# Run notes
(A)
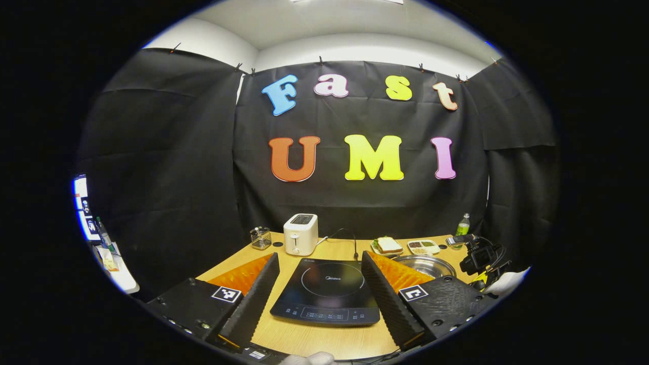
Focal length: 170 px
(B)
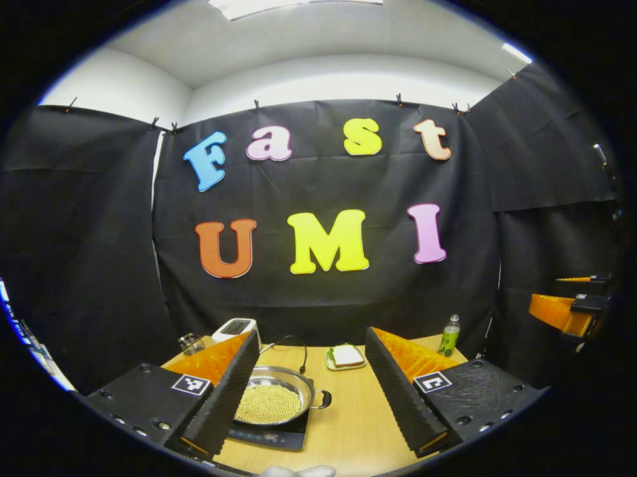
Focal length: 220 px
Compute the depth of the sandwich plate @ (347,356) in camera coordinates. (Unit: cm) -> Approximately 64.0 centimetres
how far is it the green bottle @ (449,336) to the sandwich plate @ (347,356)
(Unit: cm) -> Approximately 36.5 centimetres
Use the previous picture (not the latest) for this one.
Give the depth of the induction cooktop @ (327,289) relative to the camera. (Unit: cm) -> Approximately 36.2 centimetres
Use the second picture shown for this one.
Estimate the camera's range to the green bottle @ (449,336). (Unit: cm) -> Approximately 52.5 centimetres
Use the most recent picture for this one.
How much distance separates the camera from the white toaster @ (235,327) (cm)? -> Approximately 68.9 centimetres
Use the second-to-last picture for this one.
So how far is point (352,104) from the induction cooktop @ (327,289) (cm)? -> Approximately 103.6 centimetres
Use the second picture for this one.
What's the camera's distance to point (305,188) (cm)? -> Approximately 90.9 centimetres
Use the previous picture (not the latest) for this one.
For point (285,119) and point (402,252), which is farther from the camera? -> Point (285,119)
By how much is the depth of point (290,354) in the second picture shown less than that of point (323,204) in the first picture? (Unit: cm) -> 18.6 centimetres
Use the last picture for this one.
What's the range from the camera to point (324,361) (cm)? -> Approximately 66.9 centimetres
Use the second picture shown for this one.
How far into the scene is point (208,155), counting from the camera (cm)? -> Approximately 90.0 centimetres
